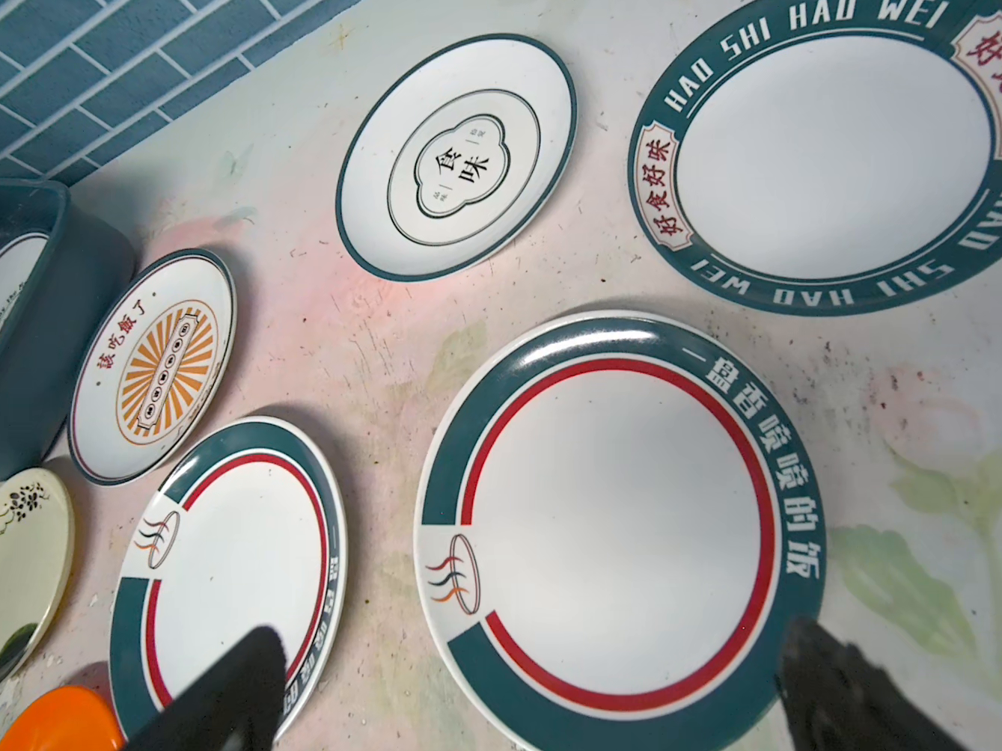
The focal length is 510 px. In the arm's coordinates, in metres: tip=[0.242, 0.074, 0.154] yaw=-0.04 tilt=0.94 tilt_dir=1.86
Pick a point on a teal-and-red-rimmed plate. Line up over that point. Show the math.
Teal-and-red-rimmed plate: at (616, 533)
Spot straight below the gripper: (657, 615)
Gap right in the image ≈ -0.015 m
Gap up in the image ≈ 0.032 m
Image right, in the arm's axes = (cos(yaw), sin(yaw)) = (cos(-0.04), sin(-0.04)) = (0.999, -0.040)
Image up, in the arm's axes = (-sin(yaw), cos(yaw)) = (0.040, 0.999)
Move = gap right · image right + gap up · image up = -0.015 · (0.999, -0.040) + 0.032 · (0.040, 0.999) = (-0.014, 0.033) m
Target = tip + move = (0.242, 0.074) + (-0.014, 0.033) = (0.228, 0.107) m
Distance to move = √((-0.014)² + 0.033²) = 0.036 m
Lined up already (within 0.02 m)? 0.036 ≥ 0.02, so no
